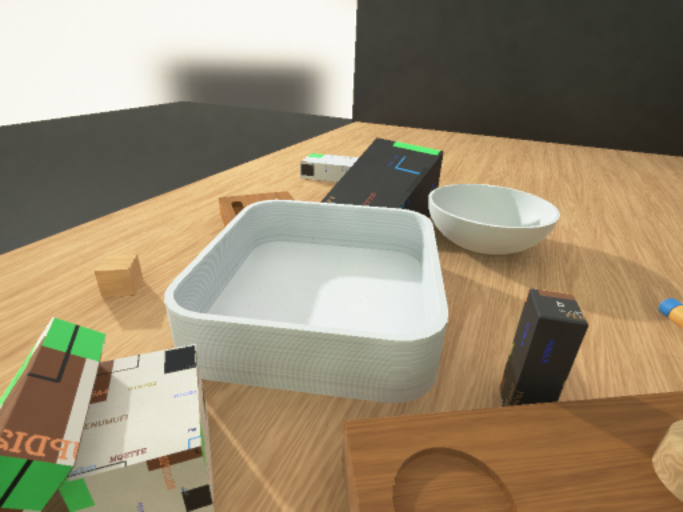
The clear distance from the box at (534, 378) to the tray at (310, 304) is 0.04 m.
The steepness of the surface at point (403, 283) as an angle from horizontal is 0°.
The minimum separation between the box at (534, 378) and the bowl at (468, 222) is 0.15 m.
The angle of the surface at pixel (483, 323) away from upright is 90°.
